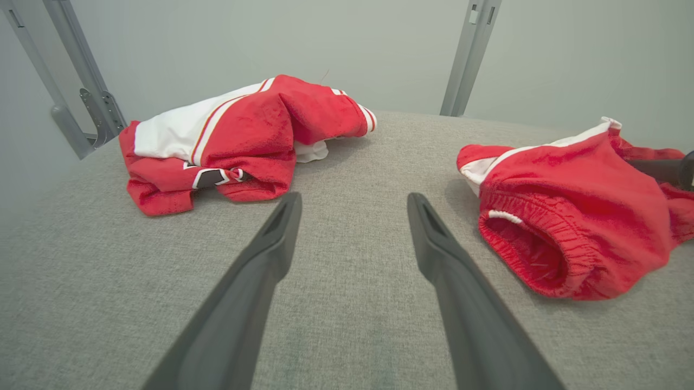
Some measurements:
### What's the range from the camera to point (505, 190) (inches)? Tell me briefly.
The z-distance from the camera to point (505, 190) is 7 in.

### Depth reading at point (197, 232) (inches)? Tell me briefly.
The camera is separated from point (197, 232) by 8 in.

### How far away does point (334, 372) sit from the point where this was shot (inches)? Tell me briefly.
Point (334, 372) appears at a camera distance of 5 in.

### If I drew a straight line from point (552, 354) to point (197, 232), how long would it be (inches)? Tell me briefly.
The Euclidean distance from point (552, 354) to point (197, 232) measures 10 in.

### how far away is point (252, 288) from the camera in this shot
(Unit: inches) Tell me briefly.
Looking through the camera, point (252, 288) is about 3 in away.

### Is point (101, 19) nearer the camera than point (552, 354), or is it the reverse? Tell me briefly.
Between point (101, 19) and point (552, 354), the one that comes first in depth is point (552, 354).

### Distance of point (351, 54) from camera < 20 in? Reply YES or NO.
NO.

